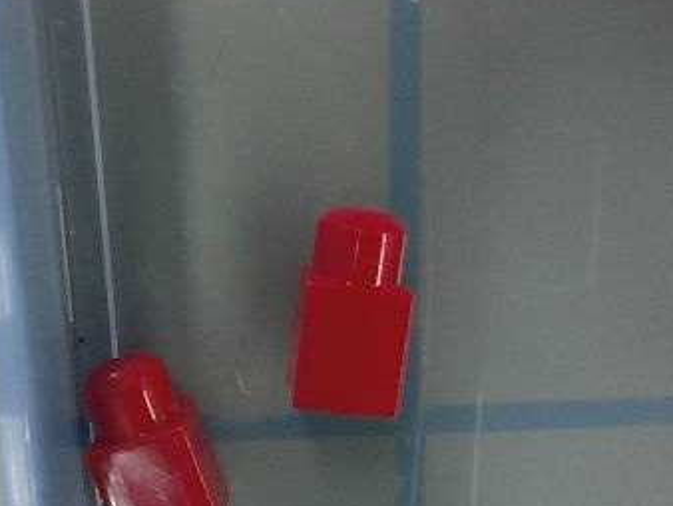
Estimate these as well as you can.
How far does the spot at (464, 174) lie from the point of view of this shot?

29.3 centimeters.

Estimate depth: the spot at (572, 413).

30.9 centimeters.

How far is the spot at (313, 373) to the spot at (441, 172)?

7.8 centimeters.

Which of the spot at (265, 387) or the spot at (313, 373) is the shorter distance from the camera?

The spot at (313, 373).

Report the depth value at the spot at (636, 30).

29.3 centimeters.

